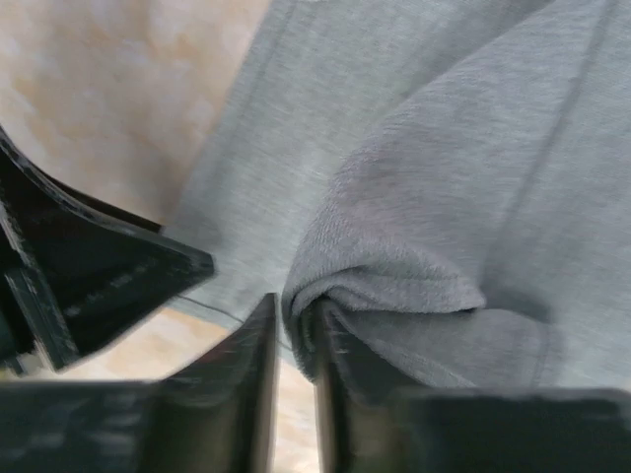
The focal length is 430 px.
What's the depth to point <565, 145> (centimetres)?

18.7 cm

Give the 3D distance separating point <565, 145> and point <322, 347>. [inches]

6.0 in

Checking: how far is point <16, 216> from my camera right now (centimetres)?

15.0 cm

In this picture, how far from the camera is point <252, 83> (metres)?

0.216 m

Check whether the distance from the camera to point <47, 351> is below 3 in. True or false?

False

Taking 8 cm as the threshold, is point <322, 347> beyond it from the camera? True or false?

True

